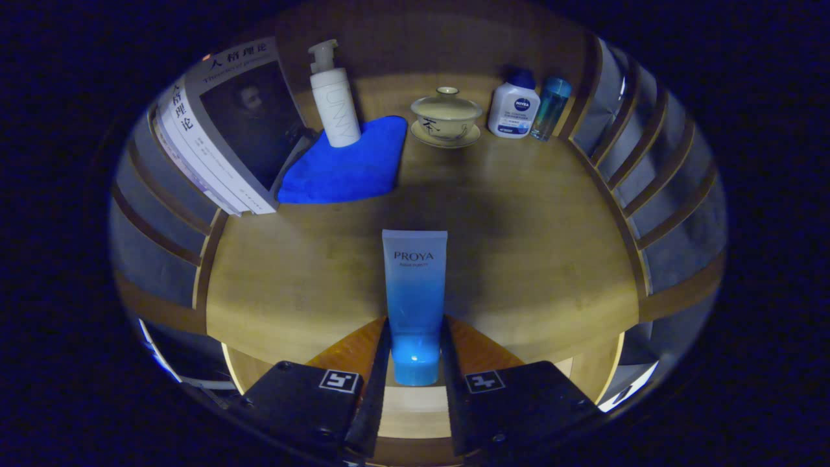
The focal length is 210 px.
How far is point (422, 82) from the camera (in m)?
0.19
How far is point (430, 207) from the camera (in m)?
0.20
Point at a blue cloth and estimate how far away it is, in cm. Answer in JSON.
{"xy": [347, 166], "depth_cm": 20.3}
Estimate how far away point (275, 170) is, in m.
0.19
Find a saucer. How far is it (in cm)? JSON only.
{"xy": [447, 118], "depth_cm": 18.6}
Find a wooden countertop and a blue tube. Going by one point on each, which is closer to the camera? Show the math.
Wooden countertop: at (532, 259), depth ≈ 16.7 cm
Blue tube: at (415, 285), depth ≈ 11.2 cm
Compare the depths: 11.2 < 16.7
Closer to the camera: blue tube
